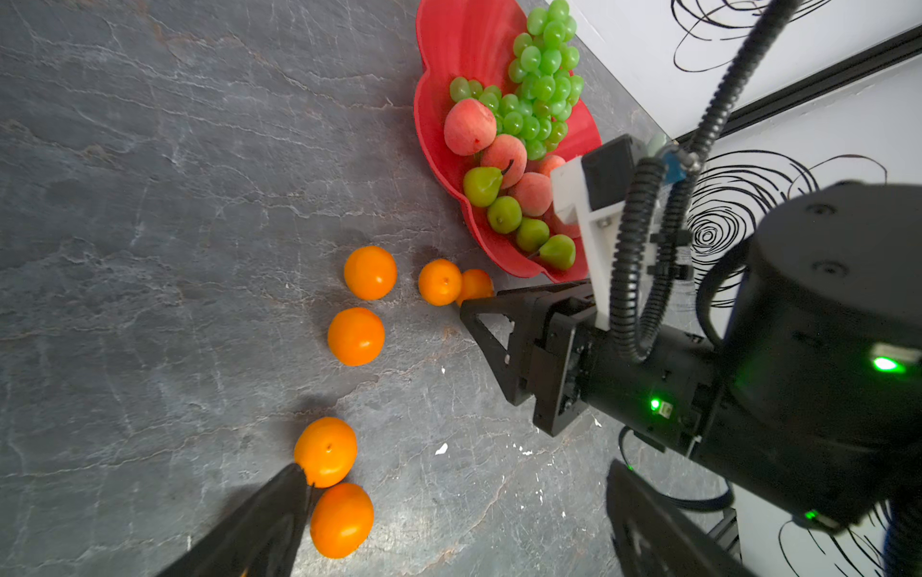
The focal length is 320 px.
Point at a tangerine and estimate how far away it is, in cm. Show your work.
Location: (325, 453)
Opposite edges: (311, 423), (343, 478)
Size in the image = sqrt((343 - 311)^2 + (478 - 423)^2) = 64 px
Physical size ≈ 3.2 cm
Distance from the camera = focal length * physical size / size in the image = 320 * 3.2 / 64 = 16.0 cm
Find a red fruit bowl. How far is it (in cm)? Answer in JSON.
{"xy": [449, 41], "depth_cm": 27.7}
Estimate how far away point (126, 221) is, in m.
0.15
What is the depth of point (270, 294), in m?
0.19
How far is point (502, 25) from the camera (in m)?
0.31
